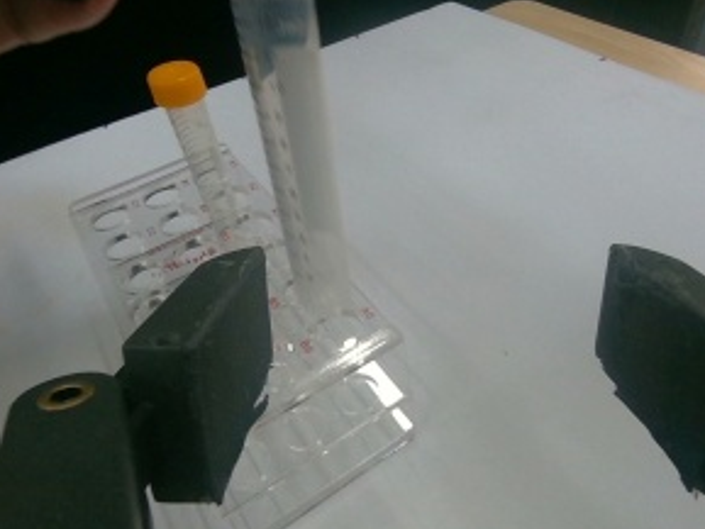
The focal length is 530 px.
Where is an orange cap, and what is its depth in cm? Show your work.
Location: (171, 79)
Edge pixels: (152, 94), (201, 74)
Apparent size = √((201 − 152)² + (94 − 74)²) = 53 px
True size ≈ 2.1 cm
Depth = focal length × true size ÷ apparent size = 530 × 2.1 ÷ 53 = 21.0 cm
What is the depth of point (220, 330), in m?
0.077
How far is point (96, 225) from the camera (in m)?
0.233
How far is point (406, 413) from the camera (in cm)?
23.6
